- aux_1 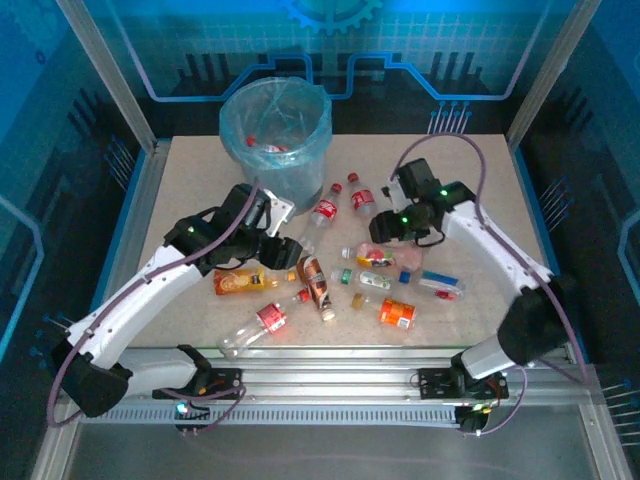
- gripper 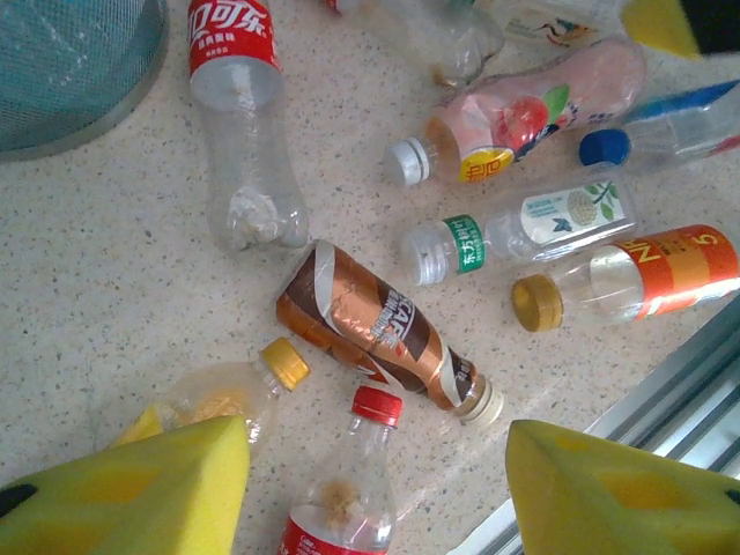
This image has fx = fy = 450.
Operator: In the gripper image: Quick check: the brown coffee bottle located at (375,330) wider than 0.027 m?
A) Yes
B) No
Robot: A)
